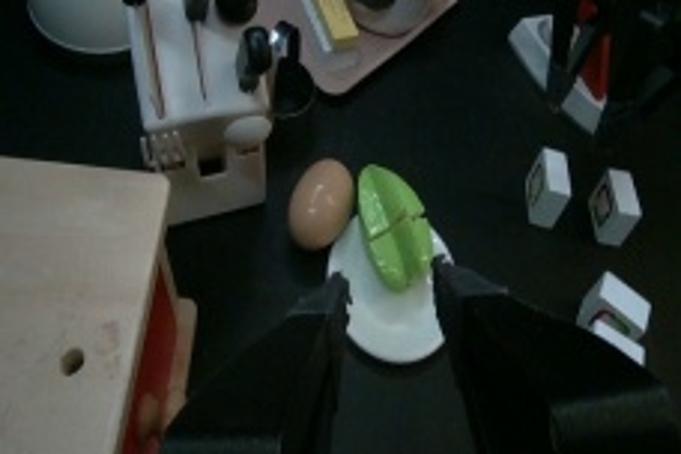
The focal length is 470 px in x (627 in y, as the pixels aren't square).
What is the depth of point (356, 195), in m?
0.376
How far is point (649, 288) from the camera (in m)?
0.401
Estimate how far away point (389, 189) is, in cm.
34.9
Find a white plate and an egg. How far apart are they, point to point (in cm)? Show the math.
White plate: at (392, 324), depth ≈ 33.3 cm
Egg: at (321, 201), depth ≈ 33.3 cm
Offset across the image ≈ 8.3 cm
Depth offset = 33.3 - 33.3 = 0.0 cm
Distance = sqrt(offset across the image^2 + depth offset^2) = sqrt(8.3^2 + 0.0^2) = 8.3 cm
